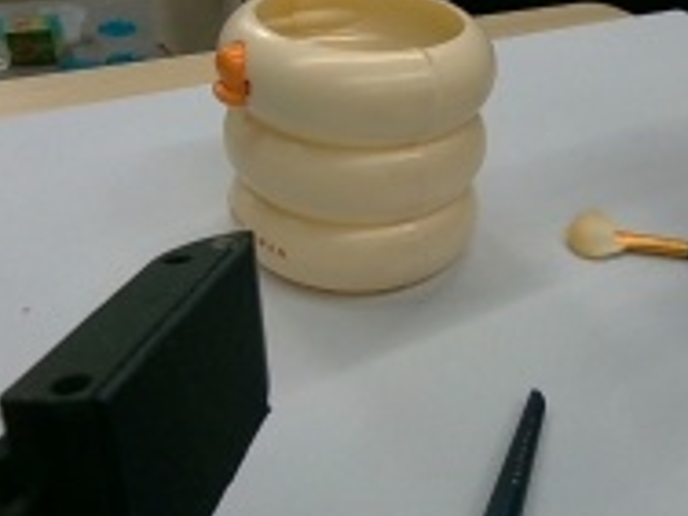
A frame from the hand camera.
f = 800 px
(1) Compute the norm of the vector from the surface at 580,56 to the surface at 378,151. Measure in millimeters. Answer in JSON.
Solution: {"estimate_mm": 335}
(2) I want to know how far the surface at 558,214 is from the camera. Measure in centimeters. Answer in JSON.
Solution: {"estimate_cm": 37.6}
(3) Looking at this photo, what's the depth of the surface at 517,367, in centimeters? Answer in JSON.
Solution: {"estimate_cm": 28.9}
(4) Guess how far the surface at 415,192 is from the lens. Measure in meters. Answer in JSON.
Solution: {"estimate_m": 0.289}
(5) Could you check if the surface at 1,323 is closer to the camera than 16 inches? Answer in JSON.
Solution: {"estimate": true}
